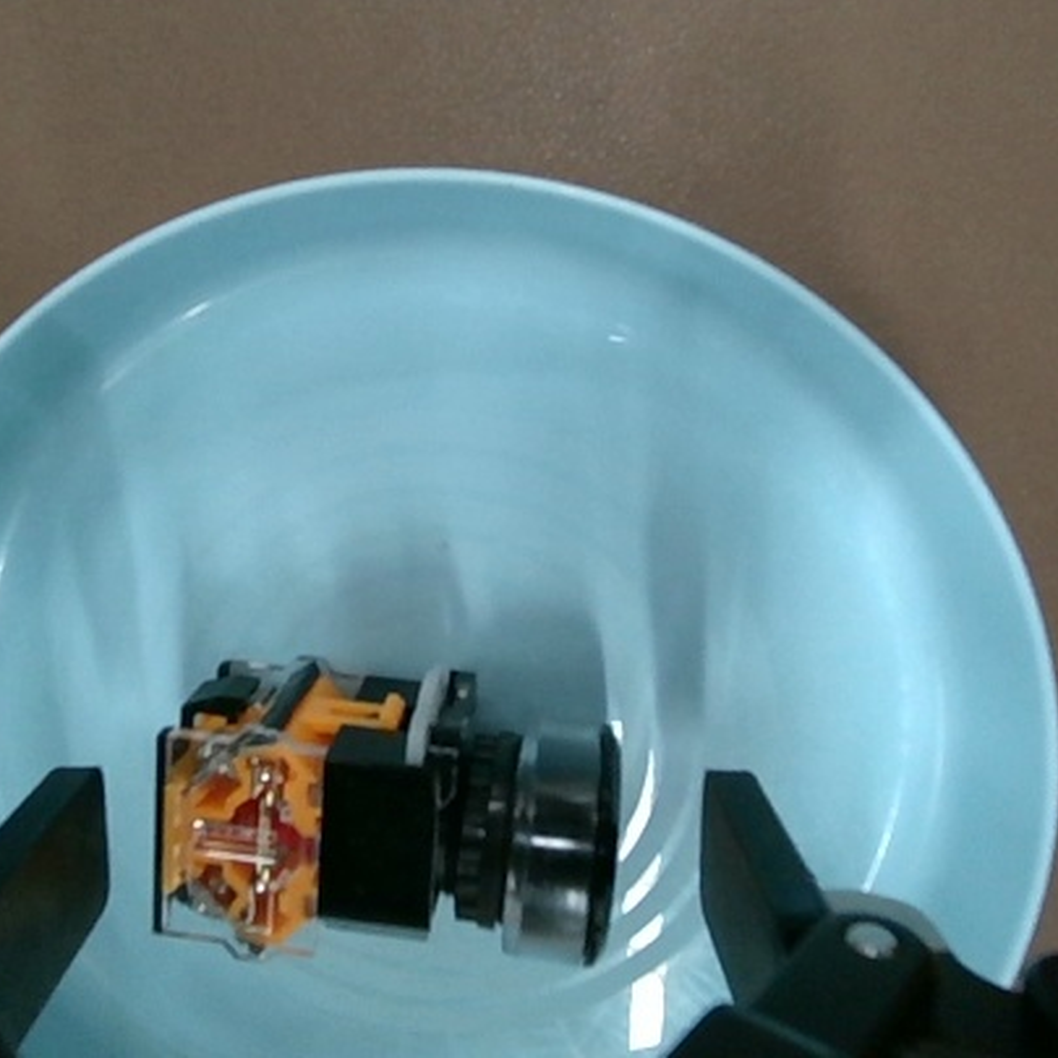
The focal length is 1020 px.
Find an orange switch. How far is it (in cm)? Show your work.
Position in the image: (382, 829)
Edge pixels: (161, 806), (615, 813)
Apparent span = sqrt((615 - 161)^2 + (813 - 806)^2) = 454 px
Actual span ≈ 6.7 cm
Depth = focal length * actual span / apparent span = 1020 * 6.7 / 454 = 15.1 cm
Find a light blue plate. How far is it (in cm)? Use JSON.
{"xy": [408, 380], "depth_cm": 16.7}
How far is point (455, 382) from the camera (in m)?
0.166
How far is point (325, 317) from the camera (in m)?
0.163
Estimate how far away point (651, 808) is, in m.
0.175
